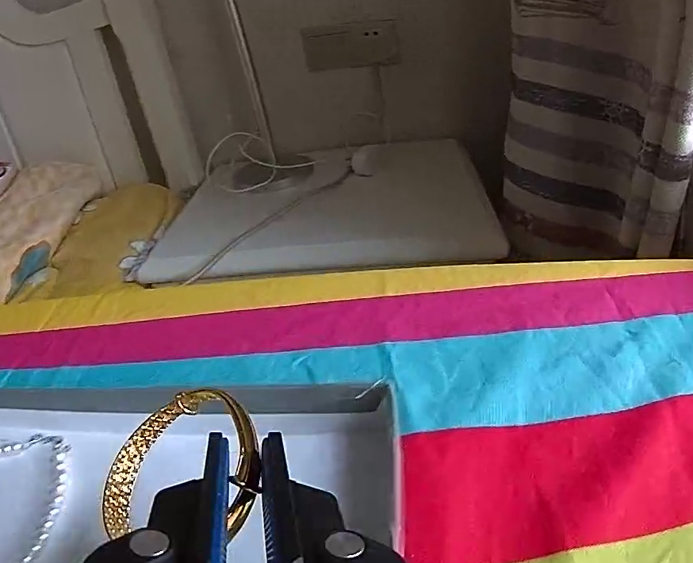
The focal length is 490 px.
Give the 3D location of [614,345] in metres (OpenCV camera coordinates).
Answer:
(0.154, 0.031, 0.246)

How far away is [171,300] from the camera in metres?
0.330

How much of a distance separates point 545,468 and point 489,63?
853mm

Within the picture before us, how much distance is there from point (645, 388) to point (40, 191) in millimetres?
1024

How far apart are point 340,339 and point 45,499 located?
0.598 feet

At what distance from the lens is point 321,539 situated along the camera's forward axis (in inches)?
3.13

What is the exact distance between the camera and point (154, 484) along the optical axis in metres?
0.198

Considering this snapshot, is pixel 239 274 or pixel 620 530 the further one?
pixel 239 274

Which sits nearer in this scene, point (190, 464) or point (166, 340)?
point (190, 464)

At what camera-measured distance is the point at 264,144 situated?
0.894 metres

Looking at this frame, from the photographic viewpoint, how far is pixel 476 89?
2.907ft

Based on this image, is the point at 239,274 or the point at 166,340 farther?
the point at 239,274

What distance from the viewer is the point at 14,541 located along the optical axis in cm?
16.8

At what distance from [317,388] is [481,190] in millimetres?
618

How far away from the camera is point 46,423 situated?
0.225 metres

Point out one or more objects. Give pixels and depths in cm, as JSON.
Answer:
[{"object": "striped cloth", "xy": [594, 409], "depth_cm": 21.3}]

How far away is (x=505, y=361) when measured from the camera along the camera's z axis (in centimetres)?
24.7

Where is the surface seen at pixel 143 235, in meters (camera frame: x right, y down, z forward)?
(-0.349, -0.084, 0.794)
